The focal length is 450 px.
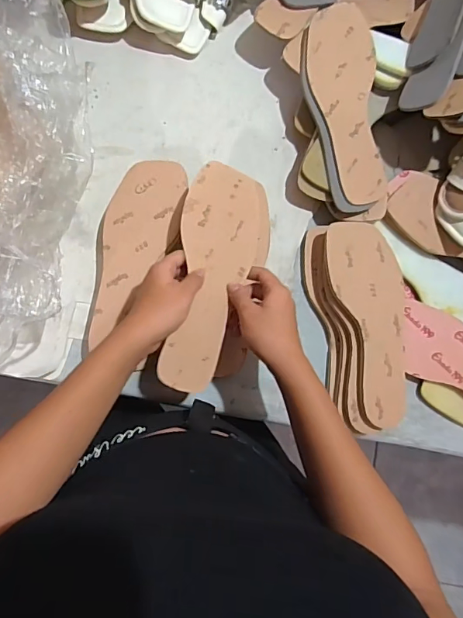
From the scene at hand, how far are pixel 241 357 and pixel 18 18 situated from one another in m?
0.41

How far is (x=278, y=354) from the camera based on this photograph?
428 mm

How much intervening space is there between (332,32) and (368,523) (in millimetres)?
538

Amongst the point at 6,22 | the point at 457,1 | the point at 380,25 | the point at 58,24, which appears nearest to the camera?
the point at 6,22

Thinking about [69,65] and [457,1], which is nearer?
[69,65]

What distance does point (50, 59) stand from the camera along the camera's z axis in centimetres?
39.2

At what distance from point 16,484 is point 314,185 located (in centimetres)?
44.6

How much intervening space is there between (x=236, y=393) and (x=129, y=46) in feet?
1.56

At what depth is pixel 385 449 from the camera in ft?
4.42

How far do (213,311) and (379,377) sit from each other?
0.21 m

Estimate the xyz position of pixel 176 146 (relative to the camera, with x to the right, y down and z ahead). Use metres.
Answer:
(-0.072, -0.212, 0.568)

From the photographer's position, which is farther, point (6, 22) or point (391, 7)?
point (391, 7)

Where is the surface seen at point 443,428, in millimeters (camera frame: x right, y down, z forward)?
(263, 148, 584)

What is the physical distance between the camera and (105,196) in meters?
0.54

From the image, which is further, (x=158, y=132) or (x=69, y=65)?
(x=158, y=132)

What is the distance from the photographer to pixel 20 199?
39.9cm

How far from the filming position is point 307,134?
1.869ft

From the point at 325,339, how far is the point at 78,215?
34.3 centimetres

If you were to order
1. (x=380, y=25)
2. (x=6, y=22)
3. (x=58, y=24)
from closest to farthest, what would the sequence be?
1. (x=6, y=22)
2. (x=58, y=24)
3. (x=380, y=25)

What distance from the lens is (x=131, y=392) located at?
1.702ft

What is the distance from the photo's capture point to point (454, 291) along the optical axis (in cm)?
58.2

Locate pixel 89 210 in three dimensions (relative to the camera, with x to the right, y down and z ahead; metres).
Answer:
(-0.177, -0.122, 0.536)

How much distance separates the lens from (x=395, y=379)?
525mm
